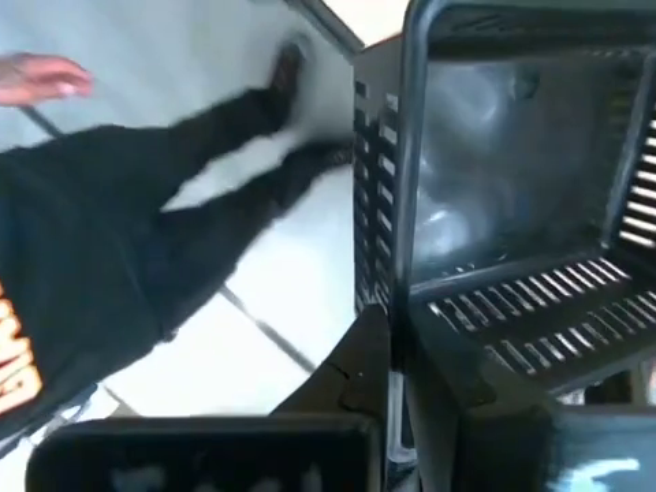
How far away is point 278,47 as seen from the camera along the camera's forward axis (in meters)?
1.235

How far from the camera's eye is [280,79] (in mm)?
1269

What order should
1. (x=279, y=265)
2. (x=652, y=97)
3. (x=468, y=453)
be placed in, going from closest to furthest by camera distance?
(x=468, y=453) < (x=652, y=97) < (x=279, y=265)

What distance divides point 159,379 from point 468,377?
213.7 centimetres

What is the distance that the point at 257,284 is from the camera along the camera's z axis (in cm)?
186.1

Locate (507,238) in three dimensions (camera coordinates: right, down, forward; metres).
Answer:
(0.091, -0.004, 0.220)

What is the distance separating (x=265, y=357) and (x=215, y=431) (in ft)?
7.195

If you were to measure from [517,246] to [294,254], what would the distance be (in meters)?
1.479

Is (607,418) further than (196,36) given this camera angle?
No

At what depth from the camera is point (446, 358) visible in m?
0.074

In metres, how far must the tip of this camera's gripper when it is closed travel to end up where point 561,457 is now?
0.073

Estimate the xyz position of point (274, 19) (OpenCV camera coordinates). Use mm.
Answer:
(-144, -611, 1205)

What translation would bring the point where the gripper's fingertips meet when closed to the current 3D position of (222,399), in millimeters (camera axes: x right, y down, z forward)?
(-519, 715, 2036)

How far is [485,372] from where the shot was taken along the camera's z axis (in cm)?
6.9

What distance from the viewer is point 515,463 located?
44 millimetres

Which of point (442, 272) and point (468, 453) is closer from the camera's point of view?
point (468, 453)

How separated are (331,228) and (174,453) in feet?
4.977

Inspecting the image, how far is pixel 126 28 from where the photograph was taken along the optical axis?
4.540 ft

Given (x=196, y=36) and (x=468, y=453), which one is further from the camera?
(x=196, y=36)

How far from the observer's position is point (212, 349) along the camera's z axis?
2.070m

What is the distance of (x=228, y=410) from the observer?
217.5 cm

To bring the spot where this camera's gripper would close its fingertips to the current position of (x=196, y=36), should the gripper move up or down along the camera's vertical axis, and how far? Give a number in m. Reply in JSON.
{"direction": "up", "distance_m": 0.631}

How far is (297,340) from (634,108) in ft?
6.056

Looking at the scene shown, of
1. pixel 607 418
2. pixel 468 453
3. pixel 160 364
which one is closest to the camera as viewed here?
pixel 607 418

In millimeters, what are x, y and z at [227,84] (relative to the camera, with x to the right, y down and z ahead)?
(-300, -487, 1350)

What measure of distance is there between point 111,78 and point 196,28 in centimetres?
39.9

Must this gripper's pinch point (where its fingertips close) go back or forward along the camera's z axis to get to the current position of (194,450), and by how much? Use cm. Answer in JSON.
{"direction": "back", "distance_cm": 7.2}
